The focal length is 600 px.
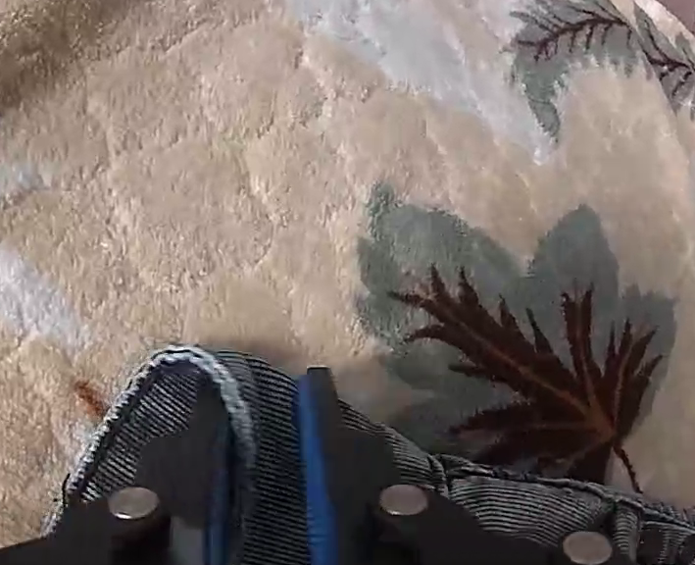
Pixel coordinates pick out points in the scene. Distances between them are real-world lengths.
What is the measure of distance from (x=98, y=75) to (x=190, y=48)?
0.026 m

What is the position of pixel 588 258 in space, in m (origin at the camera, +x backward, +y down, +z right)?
(-0.203, -0.007, 0.086)

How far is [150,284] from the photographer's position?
0.123 meters

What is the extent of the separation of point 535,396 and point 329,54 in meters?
0.118

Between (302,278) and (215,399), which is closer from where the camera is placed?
(215,399)

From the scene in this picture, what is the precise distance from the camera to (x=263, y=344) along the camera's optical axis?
134 mm

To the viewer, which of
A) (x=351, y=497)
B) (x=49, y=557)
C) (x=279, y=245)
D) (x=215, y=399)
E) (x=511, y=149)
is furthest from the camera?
(x=511, y=149)

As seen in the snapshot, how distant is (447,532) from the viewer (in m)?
0.077

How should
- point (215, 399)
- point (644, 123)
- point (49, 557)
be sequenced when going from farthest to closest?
point (644, 123) > point (215, 399) > point (49, 557)

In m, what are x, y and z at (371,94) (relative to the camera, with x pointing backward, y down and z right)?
(-0.167, -0.054, 0.008)

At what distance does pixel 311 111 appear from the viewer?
155mm

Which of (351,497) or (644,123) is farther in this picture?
(644,123)

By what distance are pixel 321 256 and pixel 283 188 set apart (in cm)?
1.9

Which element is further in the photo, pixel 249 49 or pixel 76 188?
pixel 249 49

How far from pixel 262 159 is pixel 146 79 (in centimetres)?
3.4

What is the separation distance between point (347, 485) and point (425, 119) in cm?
12.2

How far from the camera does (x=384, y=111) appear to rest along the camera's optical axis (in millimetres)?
169

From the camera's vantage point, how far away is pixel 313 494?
0.282 feet

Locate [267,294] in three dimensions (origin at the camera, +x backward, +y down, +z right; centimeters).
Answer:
(-13.8, 0.3, -1.8)

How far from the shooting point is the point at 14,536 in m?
0.097

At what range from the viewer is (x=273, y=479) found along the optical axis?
114mm

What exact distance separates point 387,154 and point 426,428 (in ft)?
0.246

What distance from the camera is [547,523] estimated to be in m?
0.140
